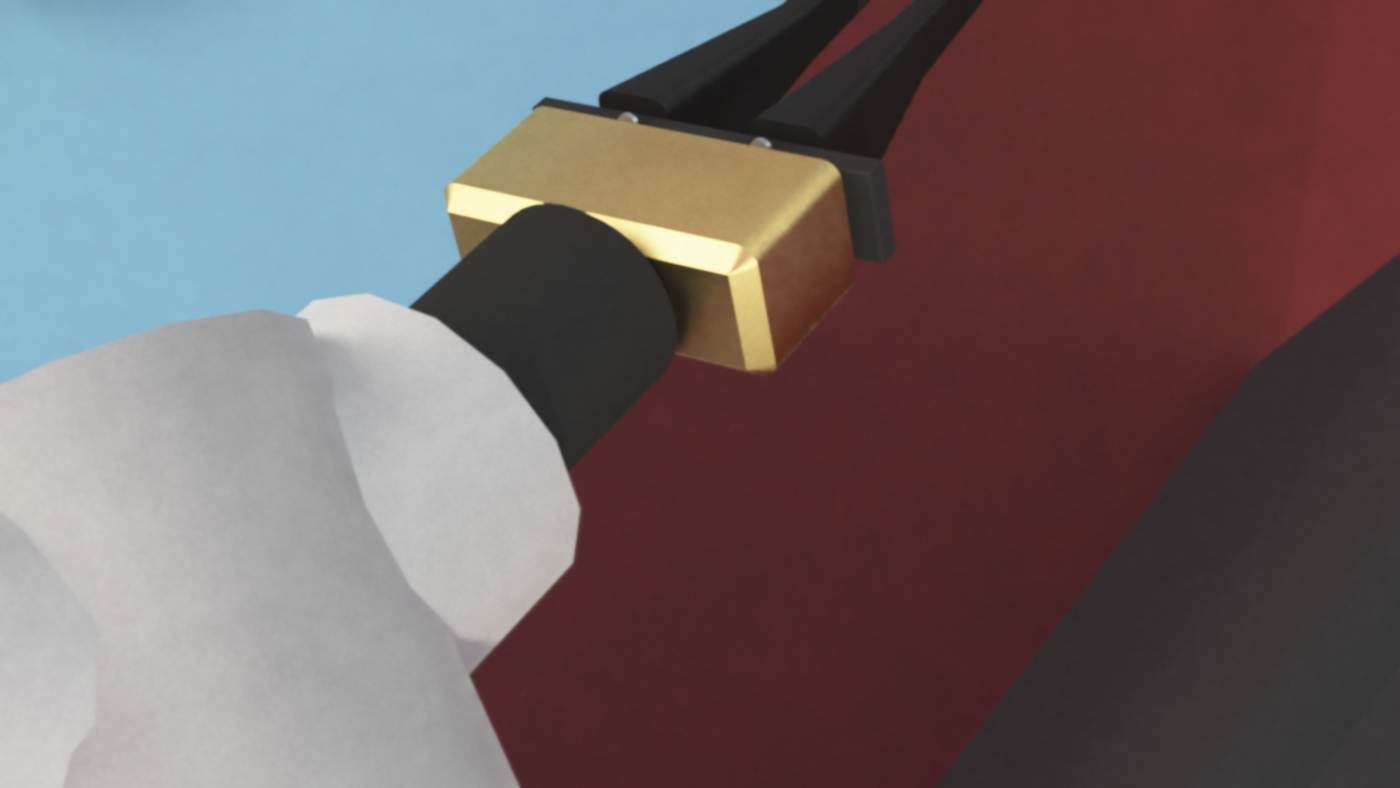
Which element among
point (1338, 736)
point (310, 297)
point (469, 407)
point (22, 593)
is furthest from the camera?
point (310, 297)

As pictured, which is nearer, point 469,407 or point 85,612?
point 85,612

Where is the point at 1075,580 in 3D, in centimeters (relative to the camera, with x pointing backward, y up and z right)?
(-175.6, -13.5, 27.2)

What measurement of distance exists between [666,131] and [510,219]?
4.5 centimetres

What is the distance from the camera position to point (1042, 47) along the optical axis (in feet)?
5.969

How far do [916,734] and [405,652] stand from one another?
4.514ft

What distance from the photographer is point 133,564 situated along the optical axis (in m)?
0.374

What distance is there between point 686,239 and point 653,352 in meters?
0.023

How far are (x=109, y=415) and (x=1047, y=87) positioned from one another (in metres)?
1.496

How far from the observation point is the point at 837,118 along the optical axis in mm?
507

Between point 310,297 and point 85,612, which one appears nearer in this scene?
point 85,612

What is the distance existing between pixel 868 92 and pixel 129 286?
1.476 ft

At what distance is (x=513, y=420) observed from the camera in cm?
43.0

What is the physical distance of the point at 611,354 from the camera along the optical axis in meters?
0.464

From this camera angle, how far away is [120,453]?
1.241 feet

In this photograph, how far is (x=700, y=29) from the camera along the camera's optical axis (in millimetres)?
910

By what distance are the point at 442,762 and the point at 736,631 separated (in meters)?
1.369

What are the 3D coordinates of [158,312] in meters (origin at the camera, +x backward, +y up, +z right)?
(-0.894, 0.030, -0.200)

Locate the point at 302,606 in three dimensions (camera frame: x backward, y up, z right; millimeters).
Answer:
(-382, -33, -63)

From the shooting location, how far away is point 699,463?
5.812 ft

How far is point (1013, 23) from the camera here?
1.822 metres

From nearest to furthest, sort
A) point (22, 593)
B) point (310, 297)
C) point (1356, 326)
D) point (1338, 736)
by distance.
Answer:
point (22, 593), point (1338, 736), point (310, 297), point (1356, 326)
